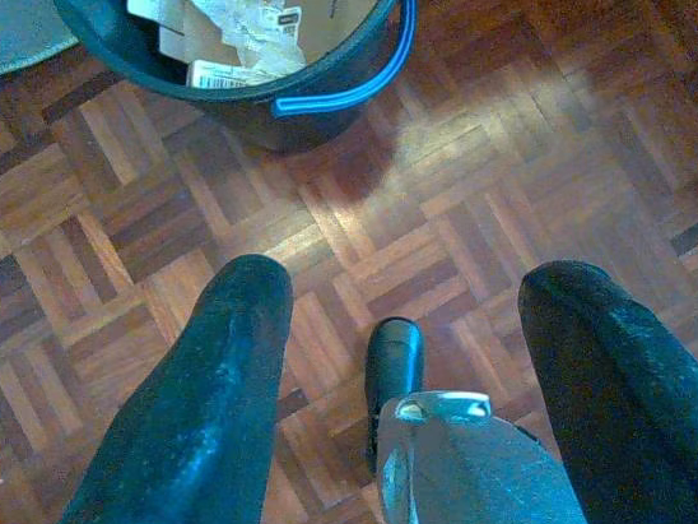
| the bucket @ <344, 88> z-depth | 444 mm. |
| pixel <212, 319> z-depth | 73 mm. |
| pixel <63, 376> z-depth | 687 mm. |
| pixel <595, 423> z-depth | 73 mm. |
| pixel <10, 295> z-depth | 699 mm. |
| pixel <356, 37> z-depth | 375 mm. |
